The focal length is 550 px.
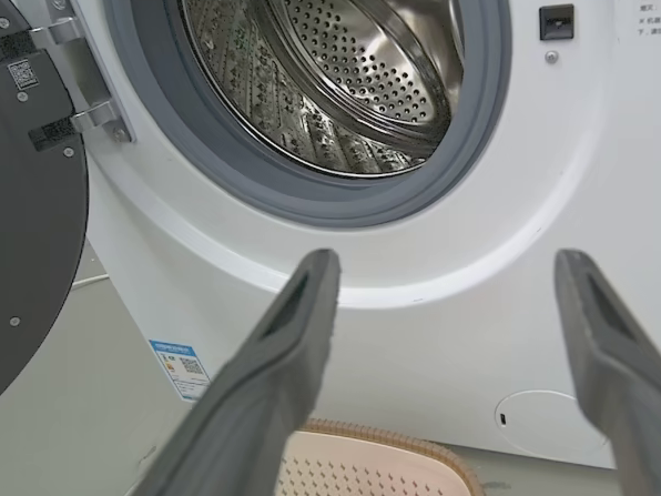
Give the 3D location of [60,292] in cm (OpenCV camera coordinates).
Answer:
(-24.2, 4.0, 55.0)

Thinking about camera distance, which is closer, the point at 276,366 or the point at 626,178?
the point at 276,366

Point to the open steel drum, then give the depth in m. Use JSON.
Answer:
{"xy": [331, 30], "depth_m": 0.788}

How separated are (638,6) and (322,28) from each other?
0.558m

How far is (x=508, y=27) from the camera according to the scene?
1.167 ft

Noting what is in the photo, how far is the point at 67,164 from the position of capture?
20.89 inches

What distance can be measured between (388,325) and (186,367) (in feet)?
1.039

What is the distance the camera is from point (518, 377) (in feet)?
1.679

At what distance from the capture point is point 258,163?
568mm

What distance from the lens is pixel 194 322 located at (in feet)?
2.209

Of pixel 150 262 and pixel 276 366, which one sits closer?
pixel 276 366

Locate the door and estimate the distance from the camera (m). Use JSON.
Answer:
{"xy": [31, 209], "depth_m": 0.516}

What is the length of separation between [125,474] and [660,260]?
2.283ft

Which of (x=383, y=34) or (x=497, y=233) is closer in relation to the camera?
(x=497, y=233)

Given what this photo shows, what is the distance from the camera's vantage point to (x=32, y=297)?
0.535 metres

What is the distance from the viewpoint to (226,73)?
621mm

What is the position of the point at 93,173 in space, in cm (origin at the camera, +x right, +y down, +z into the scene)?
(-23.5, -7.6, 60.1)

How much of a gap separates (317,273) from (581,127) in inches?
12.84

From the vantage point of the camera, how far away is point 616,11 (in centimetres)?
30.0
